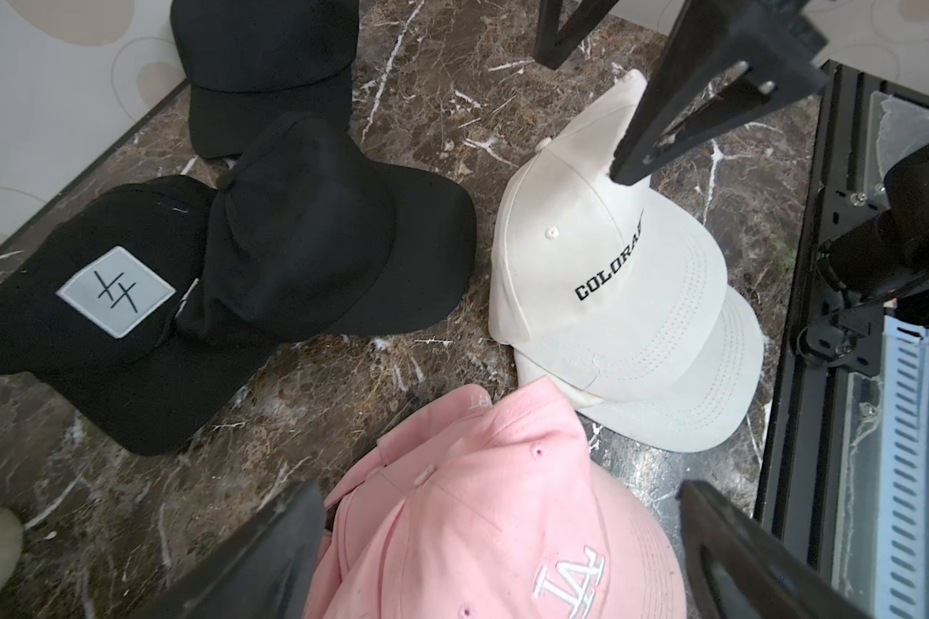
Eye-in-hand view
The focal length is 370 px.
What move in the plane at right angles to the fingers makes the tool tip face the pink LA cap head-on?
6 mm to the left and 82 mm down, then it's aligned.

Forward gap along the approach axis between gripper tips and the pink LA cap?
45 mm more.

